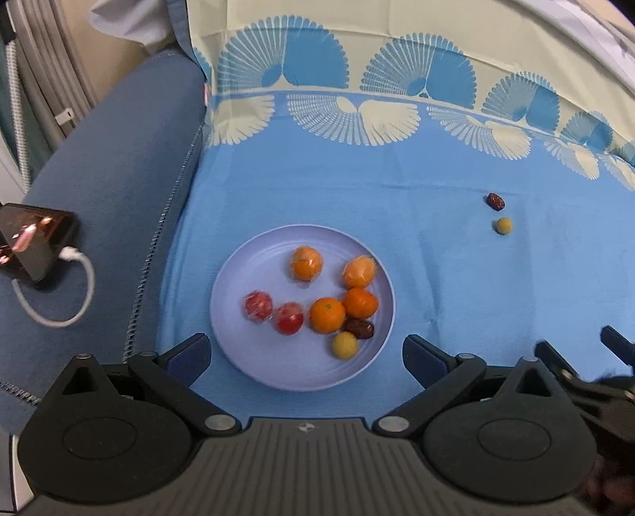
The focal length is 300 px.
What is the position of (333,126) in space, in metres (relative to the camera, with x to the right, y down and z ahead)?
(0.046, -0.265, 0.522)

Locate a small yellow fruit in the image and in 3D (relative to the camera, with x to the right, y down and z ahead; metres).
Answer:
[344,345], at (0.035, 0.082, 0.289)

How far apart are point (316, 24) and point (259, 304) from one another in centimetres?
52.4

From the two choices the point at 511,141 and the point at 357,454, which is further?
the point at 511,141

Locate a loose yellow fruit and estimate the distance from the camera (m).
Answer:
(503, 225), 0.380 m

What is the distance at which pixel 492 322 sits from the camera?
31.3 centimetres

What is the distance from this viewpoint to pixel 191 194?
41.5 centimetres

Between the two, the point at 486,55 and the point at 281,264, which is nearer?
the point at 281,264

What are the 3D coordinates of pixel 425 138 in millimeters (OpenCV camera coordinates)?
(226, -246, 504)

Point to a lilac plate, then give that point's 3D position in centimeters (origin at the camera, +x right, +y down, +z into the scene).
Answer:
(246, 274), at (-7.5, 1.1, 34.6)

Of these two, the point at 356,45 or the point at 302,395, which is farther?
the point at 356,45

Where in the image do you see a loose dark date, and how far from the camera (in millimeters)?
(496,201), 404 millimeters

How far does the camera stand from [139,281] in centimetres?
29.5

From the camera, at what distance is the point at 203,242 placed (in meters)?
0.375

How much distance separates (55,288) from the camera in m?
0.184

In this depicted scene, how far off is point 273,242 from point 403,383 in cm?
22.5

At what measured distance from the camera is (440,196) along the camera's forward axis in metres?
0.427

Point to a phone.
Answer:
[27, 242]

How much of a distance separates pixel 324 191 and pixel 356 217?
6.7 cm

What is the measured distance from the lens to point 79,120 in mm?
602

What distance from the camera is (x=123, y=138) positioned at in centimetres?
30.2

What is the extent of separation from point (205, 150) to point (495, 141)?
23.75 inches
